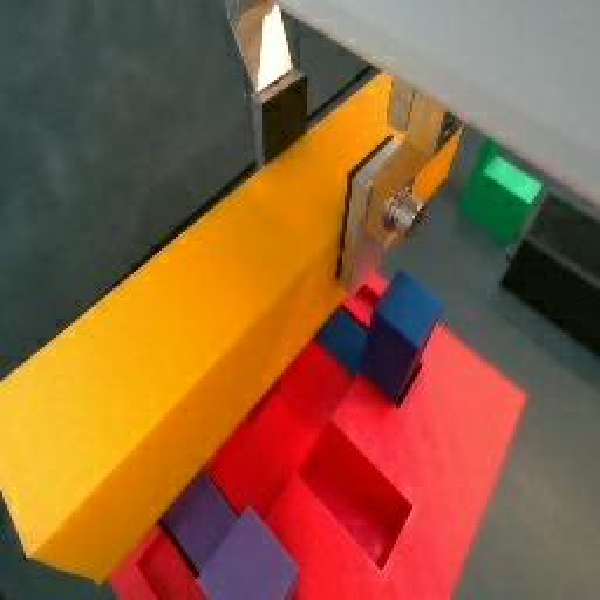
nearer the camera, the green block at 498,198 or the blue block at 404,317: blue block
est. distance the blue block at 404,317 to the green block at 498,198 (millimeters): 236
